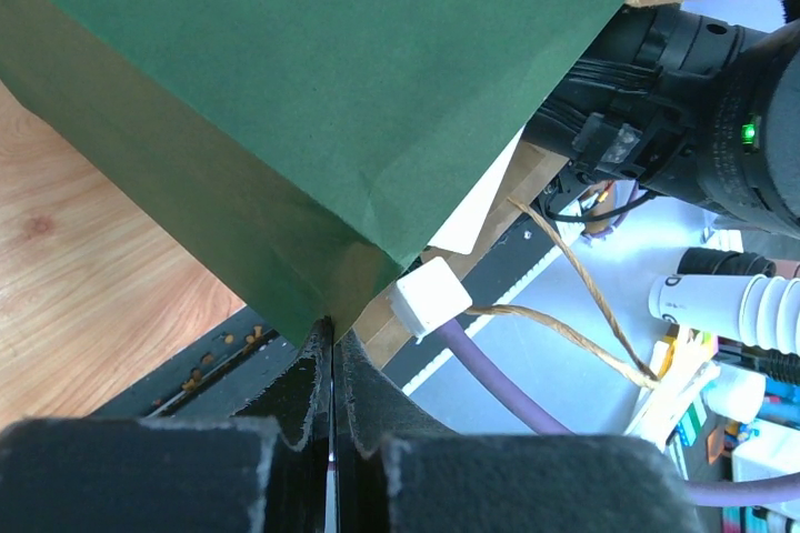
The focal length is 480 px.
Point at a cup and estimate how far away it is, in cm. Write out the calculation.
Pixel: (771, 297)
Opposite edges: (765, 349), (776, 276)
Size in pixels = √((776 - 765)² + (349 - 276)²) = 74 px
True size ≈ 8.6 cm
Distance = focal length × true size / size in pixels = 480 × 8.6 / 74 = 55.8 cm
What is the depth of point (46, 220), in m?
0.283
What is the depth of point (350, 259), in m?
0.107
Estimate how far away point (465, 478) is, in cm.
3.2
